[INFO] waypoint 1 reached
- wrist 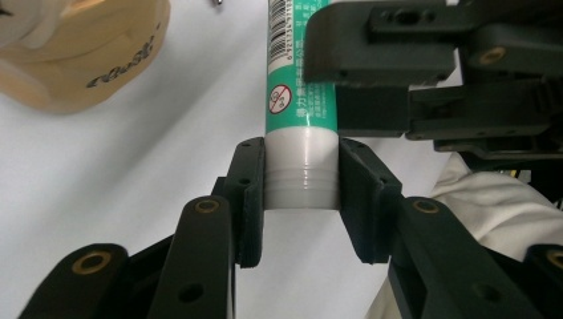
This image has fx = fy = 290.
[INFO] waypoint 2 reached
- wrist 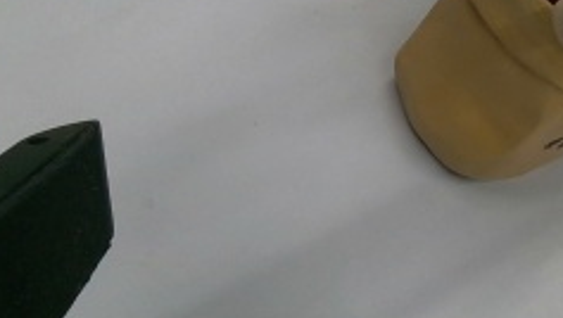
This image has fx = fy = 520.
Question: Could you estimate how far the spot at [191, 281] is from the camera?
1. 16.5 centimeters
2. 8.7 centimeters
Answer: 1.

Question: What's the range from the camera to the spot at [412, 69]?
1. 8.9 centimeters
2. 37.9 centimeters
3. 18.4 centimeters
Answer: 3.

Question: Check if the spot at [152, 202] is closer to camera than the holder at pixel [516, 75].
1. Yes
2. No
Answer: 2.

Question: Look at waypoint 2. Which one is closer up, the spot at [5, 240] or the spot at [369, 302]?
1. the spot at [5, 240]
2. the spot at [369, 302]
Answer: 1.

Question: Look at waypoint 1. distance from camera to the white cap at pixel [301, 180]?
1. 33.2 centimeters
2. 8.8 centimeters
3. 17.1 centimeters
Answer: 2.

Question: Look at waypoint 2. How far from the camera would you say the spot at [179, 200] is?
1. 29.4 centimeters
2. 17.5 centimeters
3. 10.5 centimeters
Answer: 2.

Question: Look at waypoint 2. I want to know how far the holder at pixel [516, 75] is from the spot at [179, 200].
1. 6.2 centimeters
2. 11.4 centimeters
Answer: 2.

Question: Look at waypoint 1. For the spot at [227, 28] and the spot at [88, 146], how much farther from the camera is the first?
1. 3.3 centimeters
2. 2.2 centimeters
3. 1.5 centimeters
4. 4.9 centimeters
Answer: 1.

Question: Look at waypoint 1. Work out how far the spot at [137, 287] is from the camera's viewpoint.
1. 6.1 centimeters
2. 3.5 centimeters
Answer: 1.

